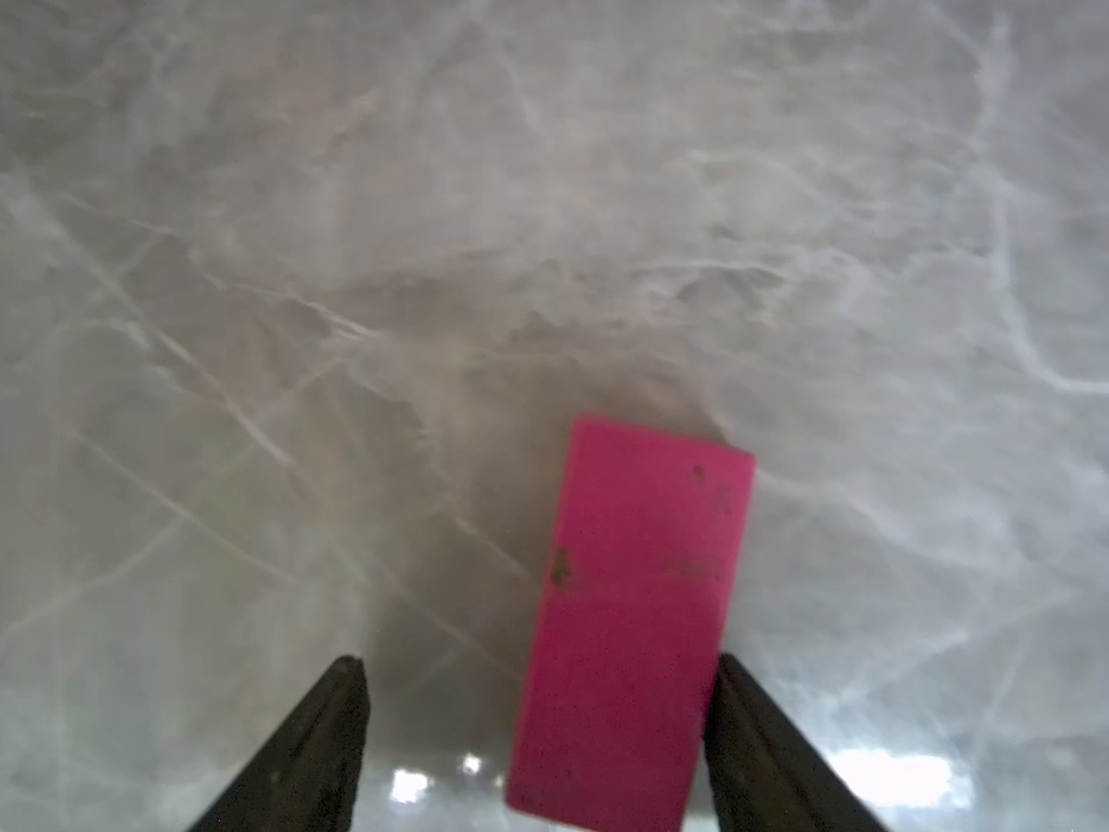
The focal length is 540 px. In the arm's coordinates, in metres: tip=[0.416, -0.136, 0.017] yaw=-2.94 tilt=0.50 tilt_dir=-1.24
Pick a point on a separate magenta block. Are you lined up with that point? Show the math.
Separate magenta block: pixel (633, 627)
Going straight down, the gripper lands at: (529, 690)
Error right in the picture ~ 0.017 m
Error up in the picture ~ 0.015 m
Picture right, in the arm's axes = (cos(yaw), sin(yaw)) = (cos(-2.94), sin(-2.94)) = (-0.980, -0.200)
Picture up, in the arm's axes = (-sin(yaw), cos(yaw)) = (0.200, -0.980)
Move = error right * picture right + error up * picture up = 0.017 * (-0.980, -0.200) + 0.015 * (0.200, -0.980) = (-0.014, -0.018) m
Target = tip + move = (0.416, -0.136) + (-0.014, -0.018) = (0.402, -0.154) m
Length of the move = sqrt((-0.014)**2 + (-0.018)**2) = 0.023 m
Lined up (within 0.02 m)? 0.023 >= 0.02, so no
